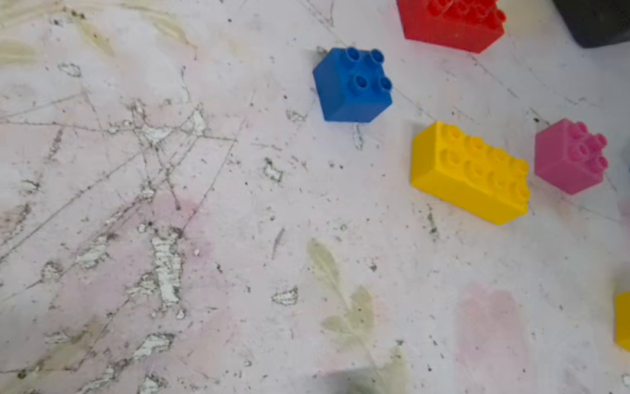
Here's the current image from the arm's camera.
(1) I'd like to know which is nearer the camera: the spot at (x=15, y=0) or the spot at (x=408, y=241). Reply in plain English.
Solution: From the camera's viewpoint, the closer of the spot at (x=15, y=0) and the spot at (x=408, y=241) is the spot at (x=15, y=0).
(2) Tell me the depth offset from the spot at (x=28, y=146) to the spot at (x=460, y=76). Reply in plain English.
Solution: Along the viewing axis, the spot at (x=460, y=76) lies beyond the spot at (x=28, y=146) by 18.9 centimetres.
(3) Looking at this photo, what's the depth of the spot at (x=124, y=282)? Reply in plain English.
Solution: By my estimate, the spot at (x=124, y=282) is 20.8 centimetres from the camera.
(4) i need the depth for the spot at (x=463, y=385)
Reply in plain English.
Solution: The range from the camera to the spot at (x=463, y=385) is 29.3 centimetres.
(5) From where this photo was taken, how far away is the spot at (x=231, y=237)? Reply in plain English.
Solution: The camera sees the spot at (x=231, y=237) at a depth of 24.8 centimetres.
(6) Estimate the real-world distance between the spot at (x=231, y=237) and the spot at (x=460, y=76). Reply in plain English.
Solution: The straight-line distance between the spot at (x=231, y=237) and the spot at (x=460, y=76) is 21.3 centimetres.
